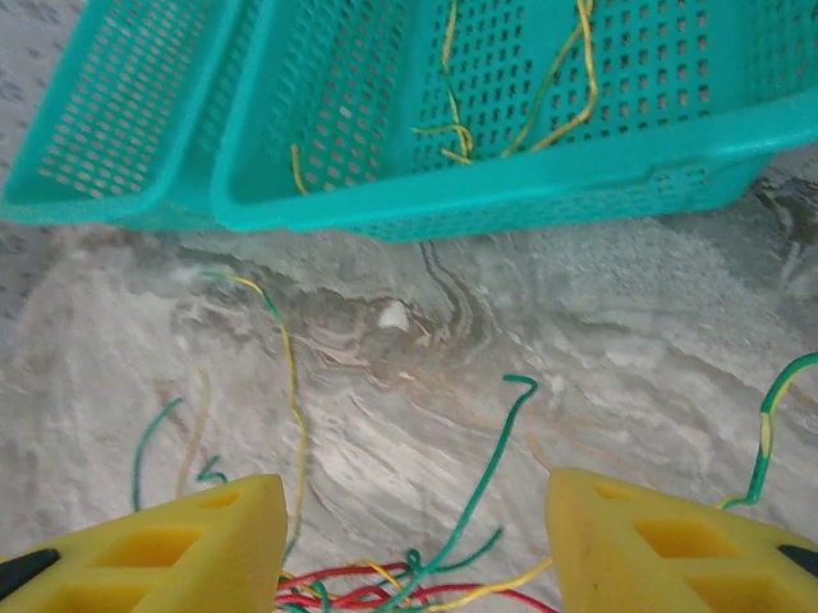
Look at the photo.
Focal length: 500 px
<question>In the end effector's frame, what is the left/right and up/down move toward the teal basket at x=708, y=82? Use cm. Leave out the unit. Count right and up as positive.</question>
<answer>(14.3, 6.9)</answer>
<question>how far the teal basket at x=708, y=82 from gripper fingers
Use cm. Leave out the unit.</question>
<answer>24.8</answer>
